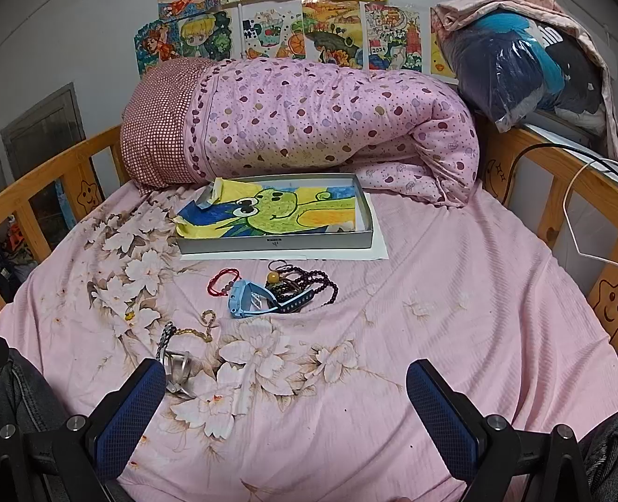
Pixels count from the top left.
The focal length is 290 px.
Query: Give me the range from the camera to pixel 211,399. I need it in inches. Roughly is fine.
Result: around 10 in
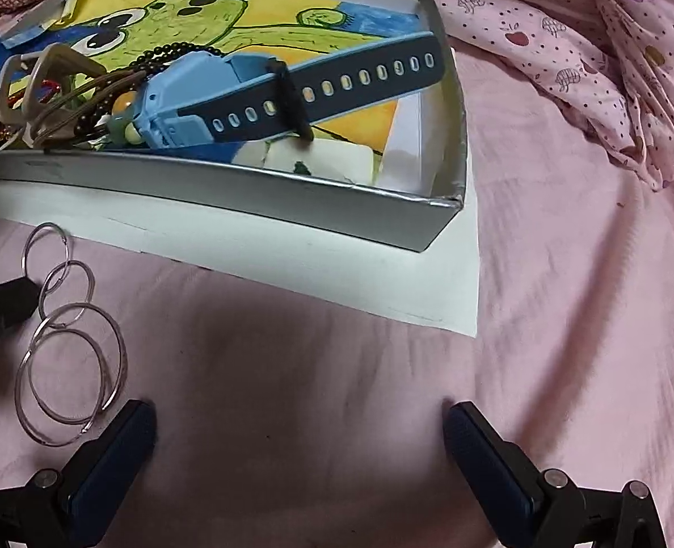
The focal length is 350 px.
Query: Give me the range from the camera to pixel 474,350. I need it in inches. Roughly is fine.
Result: around 5 in
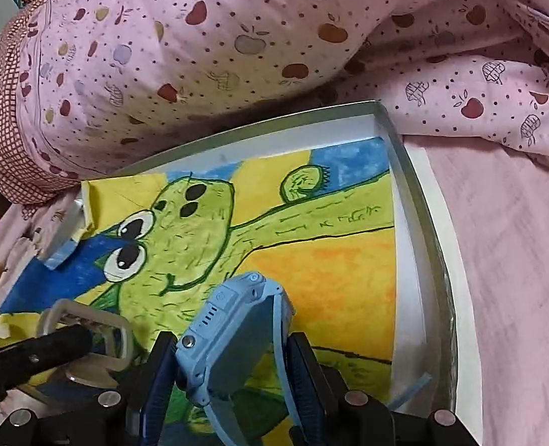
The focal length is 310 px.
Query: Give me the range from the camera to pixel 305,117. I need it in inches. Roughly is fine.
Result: around 10 in
